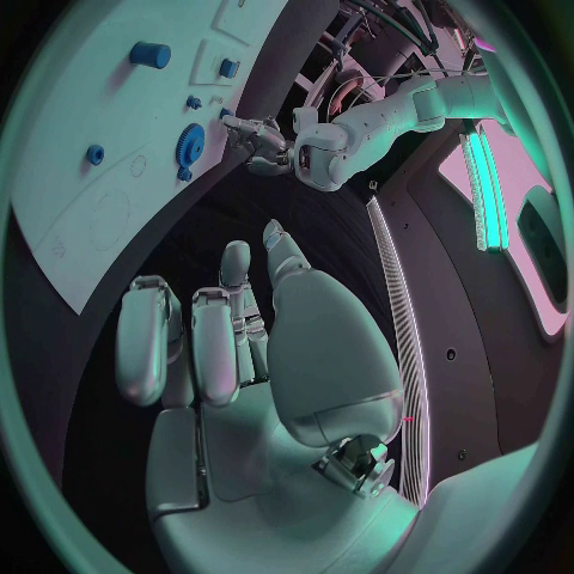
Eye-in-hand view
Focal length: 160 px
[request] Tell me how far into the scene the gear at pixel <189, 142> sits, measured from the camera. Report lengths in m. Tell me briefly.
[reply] That's 0.18 metres.
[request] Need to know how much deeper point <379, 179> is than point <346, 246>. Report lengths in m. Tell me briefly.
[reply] Estimated 0.92 metres.
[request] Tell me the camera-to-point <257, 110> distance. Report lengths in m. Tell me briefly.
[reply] Roughly 0.36 metres from the viewpoint.
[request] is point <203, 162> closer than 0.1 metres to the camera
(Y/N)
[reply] N
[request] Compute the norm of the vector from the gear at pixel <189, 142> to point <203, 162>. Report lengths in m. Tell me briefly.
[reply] Looks like 0.10 metres.
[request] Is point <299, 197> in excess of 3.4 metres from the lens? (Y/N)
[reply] N
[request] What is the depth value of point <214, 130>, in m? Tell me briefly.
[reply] Looks like 0.24 metres.
